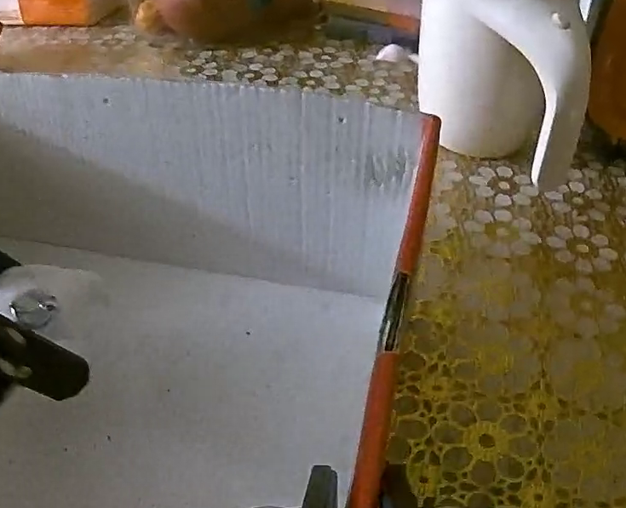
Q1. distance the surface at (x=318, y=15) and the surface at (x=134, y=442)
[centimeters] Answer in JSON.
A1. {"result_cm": 45.1}

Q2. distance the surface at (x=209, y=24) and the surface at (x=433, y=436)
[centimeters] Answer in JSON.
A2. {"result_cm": 39.8}

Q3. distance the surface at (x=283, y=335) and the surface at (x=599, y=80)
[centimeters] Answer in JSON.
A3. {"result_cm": 27.7}

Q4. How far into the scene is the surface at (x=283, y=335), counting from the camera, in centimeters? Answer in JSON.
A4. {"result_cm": 26.9}

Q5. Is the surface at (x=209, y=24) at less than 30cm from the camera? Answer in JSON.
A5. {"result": false}

